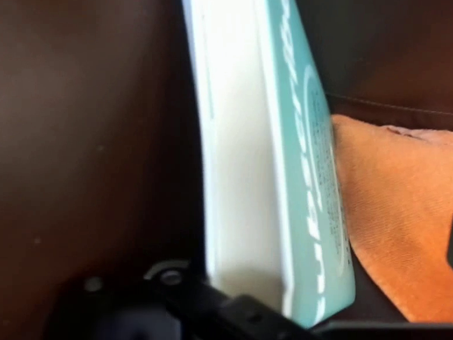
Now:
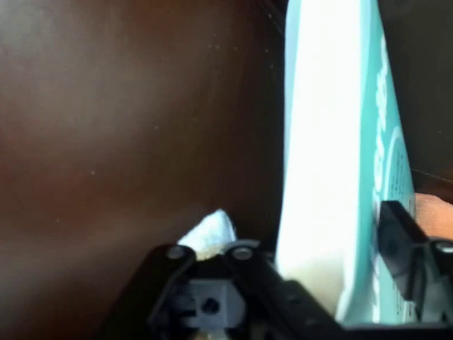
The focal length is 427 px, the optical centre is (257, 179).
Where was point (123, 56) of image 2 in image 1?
[30, 61]
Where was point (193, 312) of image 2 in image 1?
on the gripper
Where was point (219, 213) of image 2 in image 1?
moved
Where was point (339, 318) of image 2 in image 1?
on the gripper
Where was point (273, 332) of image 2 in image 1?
on the gripper
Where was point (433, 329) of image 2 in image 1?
on the gripper
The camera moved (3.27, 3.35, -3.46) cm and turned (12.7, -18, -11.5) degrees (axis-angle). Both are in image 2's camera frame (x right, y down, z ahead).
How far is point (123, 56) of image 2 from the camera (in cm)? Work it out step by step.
In image 1: (30, 61)
Lens distortion: small
With the camera's turn undone = (30, 61) rotated by (-12.7, 18, 11.5) degrees = (202, 141)
Shift in y = 141 − 56 = 85 px
Pixels from centre = 141 − 179 = -38 px
Depth = (focal length × move down − pixels from centre × move ahead) / shift = (427 × 3.35 − (-38) × (-3.46)) / 85 = (1430.45 − 131.48) / 85 = 1298.97 / 85 = 15.3 cm
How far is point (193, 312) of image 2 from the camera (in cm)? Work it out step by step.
In image 1: it moves with the camera, so can't triangulate
Estimated depth ≈ 9.7 cm
